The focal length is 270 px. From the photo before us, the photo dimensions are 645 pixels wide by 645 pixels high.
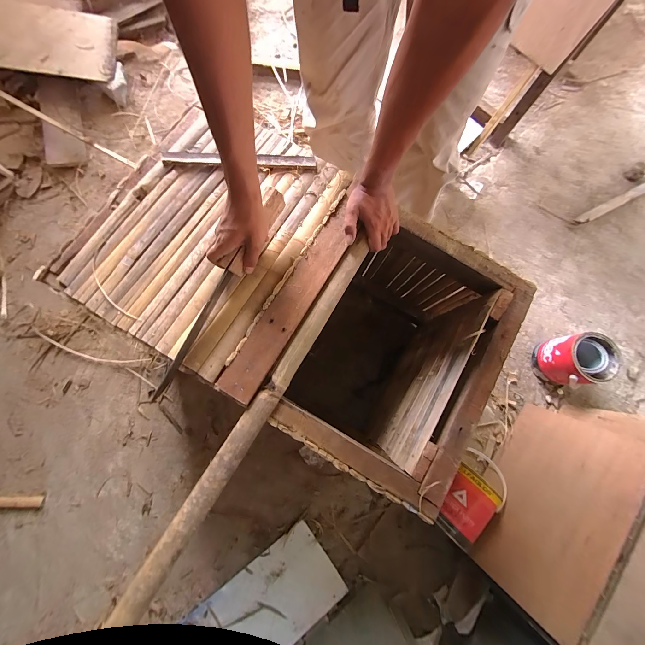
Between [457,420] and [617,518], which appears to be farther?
[617,518]

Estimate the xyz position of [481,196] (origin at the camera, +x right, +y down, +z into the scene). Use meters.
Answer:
(0.622, -0.494, 1.069)

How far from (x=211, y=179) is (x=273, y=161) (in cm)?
12.4

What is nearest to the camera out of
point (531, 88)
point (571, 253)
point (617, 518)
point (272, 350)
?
point (272, 350)

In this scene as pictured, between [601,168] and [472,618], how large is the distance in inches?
63.12

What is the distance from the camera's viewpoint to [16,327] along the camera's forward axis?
88.8cm

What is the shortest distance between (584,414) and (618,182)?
94.9 centimetres

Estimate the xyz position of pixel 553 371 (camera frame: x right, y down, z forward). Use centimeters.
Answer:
(72.7, 15.5, 86.2)

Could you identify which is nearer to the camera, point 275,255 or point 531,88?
point 275,255

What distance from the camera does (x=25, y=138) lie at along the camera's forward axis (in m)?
1.021

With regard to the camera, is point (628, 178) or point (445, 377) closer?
point (445, 377)

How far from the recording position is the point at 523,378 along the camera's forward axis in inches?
36.54

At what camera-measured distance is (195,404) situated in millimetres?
866

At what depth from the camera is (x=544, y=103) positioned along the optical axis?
1174 mm

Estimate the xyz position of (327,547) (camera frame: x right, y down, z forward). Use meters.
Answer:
(0.015, 0.642, 0.782)

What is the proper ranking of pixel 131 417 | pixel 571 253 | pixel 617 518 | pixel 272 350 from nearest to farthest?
pixel 272 350, pixel 617 518, pixel 131 417, pixel 571 253

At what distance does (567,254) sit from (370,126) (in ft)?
3.027

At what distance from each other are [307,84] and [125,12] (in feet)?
3.668

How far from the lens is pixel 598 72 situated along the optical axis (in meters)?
1.244

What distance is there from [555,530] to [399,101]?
0.933 metres

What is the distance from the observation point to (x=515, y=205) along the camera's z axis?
42.16 inches

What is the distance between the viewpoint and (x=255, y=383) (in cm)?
44.1

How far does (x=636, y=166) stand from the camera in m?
1.093
